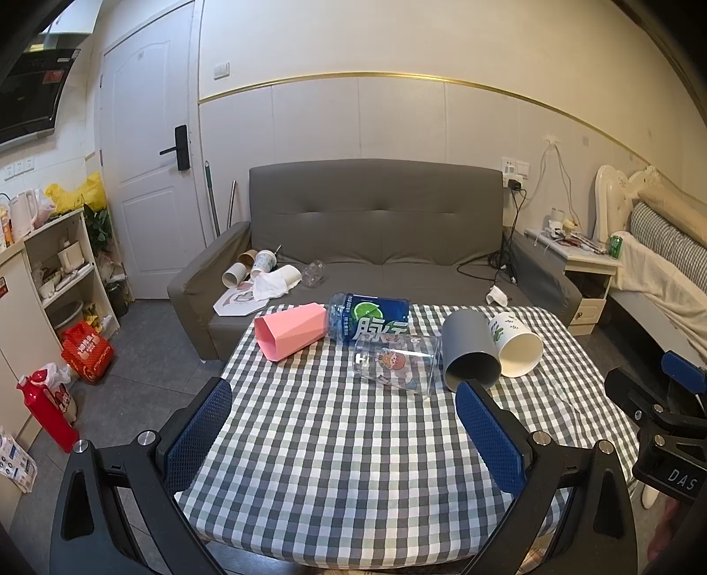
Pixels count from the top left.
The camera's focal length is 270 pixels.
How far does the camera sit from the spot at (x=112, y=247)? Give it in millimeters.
about 1358 millimeters
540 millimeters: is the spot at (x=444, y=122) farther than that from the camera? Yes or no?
yes
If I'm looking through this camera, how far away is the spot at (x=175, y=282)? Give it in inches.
about 29.9 inches
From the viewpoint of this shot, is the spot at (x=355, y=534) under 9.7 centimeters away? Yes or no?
no
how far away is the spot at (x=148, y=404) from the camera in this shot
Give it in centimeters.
about 83.4 centimeters
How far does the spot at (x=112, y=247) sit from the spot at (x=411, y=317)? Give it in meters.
about 1.998 meters
